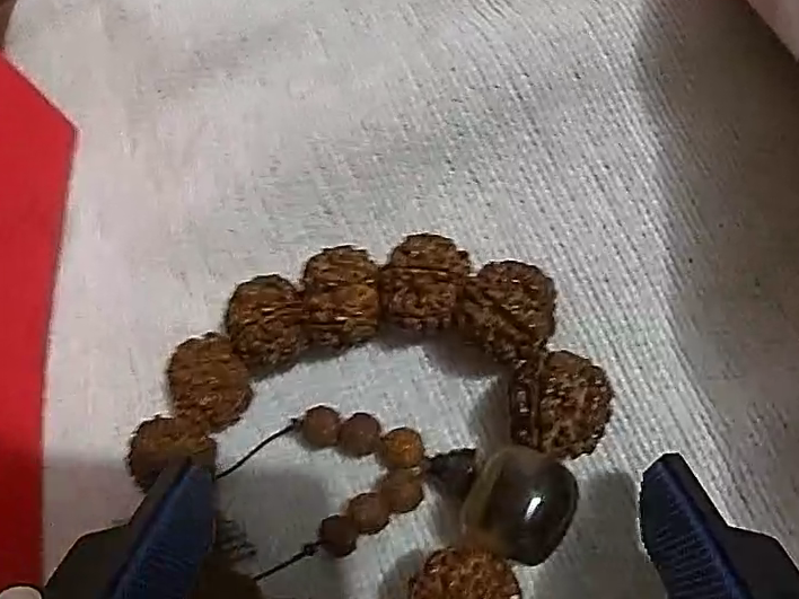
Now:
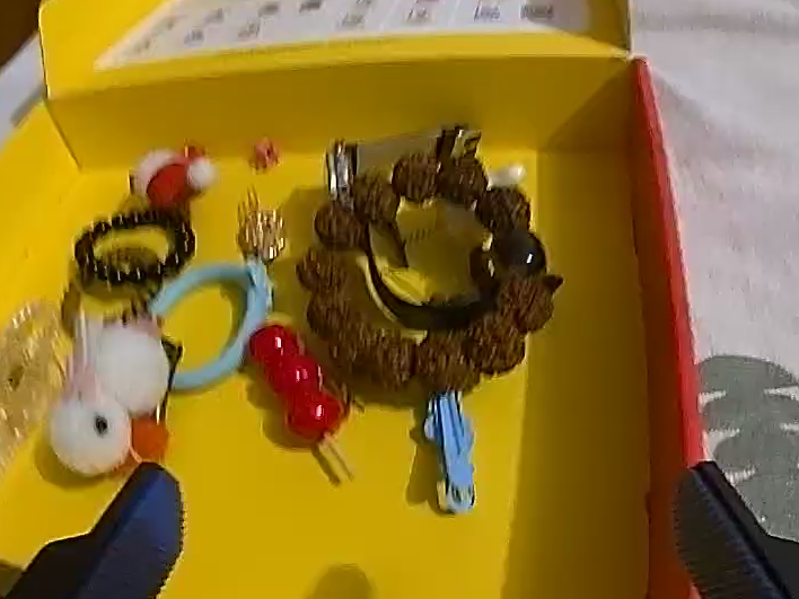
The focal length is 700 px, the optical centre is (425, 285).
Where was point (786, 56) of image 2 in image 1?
out of view
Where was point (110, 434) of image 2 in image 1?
out of view
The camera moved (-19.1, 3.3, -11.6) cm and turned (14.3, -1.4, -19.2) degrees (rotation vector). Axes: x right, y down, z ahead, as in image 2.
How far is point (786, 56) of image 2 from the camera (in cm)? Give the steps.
Same point in image 1: out of view, so can't triangulate
Depth by eye ≈ 35.4 cm
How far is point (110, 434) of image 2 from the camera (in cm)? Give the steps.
Same point in image 1: out of view, so can't triangulate
Depth by eye ≈ 20.9 cm
